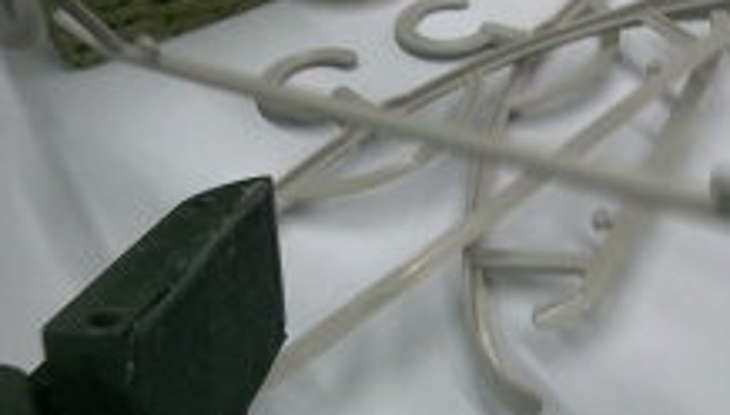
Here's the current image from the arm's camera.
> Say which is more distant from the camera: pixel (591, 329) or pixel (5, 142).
Pixel (5, 142).
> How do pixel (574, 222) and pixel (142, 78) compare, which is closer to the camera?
Pixel (574, 222).
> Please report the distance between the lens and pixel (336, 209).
About 13.6 inches.
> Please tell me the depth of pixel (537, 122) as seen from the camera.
About 14.5 inches.
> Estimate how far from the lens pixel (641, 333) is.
About 11.0 inches.
